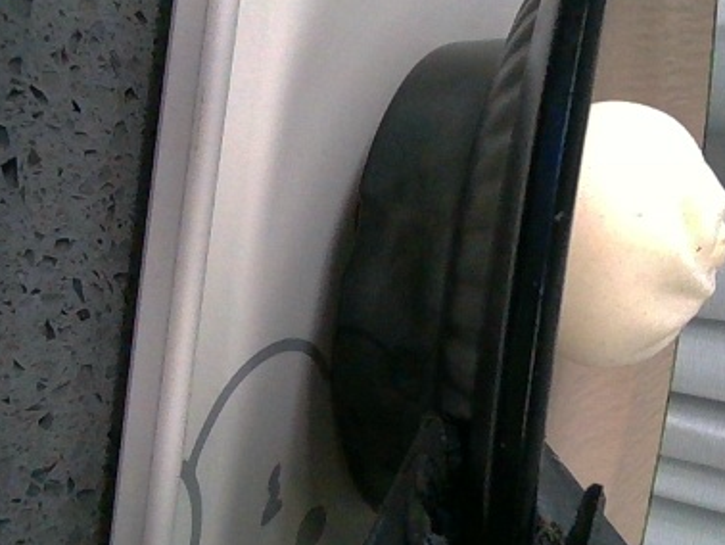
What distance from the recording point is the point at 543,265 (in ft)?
0.221

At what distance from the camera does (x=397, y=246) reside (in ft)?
0.423

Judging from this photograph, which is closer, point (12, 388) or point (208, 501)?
point (12, 388)

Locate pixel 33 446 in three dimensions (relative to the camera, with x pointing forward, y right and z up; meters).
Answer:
(0.094, -0.040, -0.021)

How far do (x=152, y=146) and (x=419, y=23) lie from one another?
3.03 inches

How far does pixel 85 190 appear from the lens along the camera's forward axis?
96mm

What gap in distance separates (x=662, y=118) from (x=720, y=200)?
19mm

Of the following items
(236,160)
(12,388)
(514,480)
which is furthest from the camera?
(236,160)

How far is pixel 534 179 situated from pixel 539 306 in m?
0.011

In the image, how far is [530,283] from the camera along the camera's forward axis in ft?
0.222

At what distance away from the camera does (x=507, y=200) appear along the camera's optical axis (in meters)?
0.072

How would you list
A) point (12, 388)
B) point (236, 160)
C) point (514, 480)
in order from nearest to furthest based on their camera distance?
point (514, 480), point (12, 388), point (236, 160)

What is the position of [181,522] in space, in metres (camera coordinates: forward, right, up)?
(0.114, -0.027, -0.037)

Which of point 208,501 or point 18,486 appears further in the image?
point 208,501

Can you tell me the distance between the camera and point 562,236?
0.221 ft

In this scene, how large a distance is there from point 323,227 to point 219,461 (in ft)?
0.144

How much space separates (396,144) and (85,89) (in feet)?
0.198

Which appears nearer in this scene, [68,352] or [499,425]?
[499,425]

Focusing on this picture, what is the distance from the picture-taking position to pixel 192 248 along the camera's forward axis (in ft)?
0.313

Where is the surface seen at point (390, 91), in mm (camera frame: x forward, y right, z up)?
(152, 6, 36)

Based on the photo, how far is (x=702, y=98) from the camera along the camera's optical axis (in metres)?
0.216

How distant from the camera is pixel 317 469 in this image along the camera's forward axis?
150 mm

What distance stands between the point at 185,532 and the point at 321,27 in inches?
3.27
